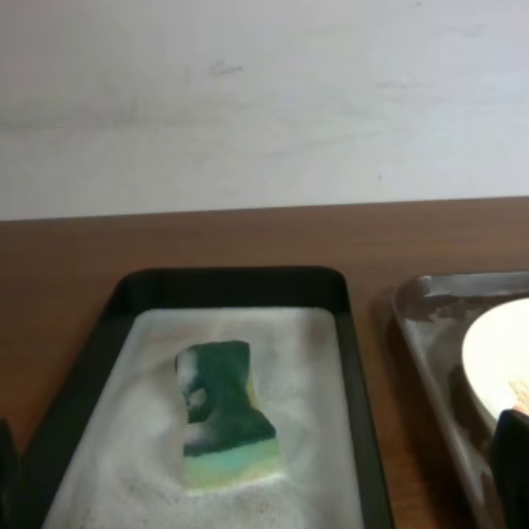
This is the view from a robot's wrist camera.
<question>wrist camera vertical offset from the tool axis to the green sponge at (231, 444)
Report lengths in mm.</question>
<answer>Down by 131 millimeters</answer>
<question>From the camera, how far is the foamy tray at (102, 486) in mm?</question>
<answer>About 280 millimeters</answer>
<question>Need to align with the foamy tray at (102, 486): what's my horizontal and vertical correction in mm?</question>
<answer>Left by 90 millimeters, down by 164 millimeters</answer>
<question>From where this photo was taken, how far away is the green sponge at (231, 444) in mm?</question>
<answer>About 266 millimeters</answer>
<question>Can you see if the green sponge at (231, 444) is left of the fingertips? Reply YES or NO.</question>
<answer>YES</answer>
